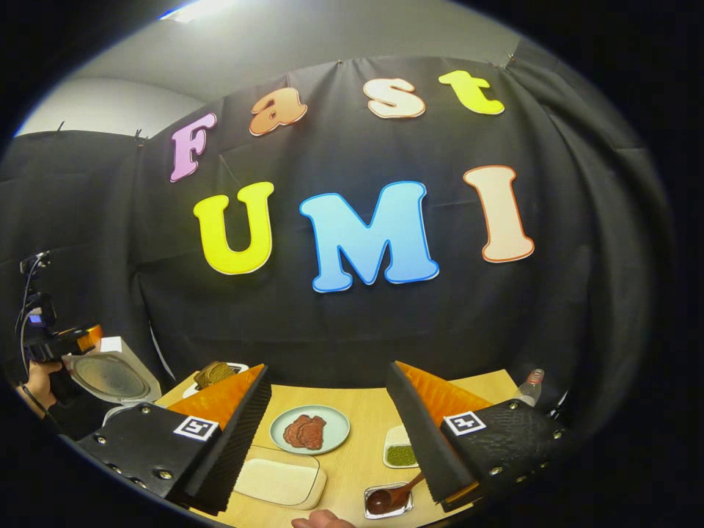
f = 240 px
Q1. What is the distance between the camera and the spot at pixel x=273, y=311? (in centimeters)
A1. 69.3 centimeters

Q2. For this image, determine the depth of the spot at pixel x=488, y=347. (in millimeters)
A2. 593 millimeters

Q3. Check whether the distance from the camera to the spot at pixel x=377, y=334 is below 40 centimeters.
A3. nope

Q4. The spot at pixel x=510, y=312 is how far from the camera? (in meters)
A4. 0.578 meters

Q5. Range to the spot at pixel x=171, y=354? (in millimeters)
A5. 738 millimeters

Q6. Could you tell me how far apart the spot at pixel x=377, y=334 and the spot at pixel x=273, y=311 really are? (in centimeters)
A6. 32.7 centimeters

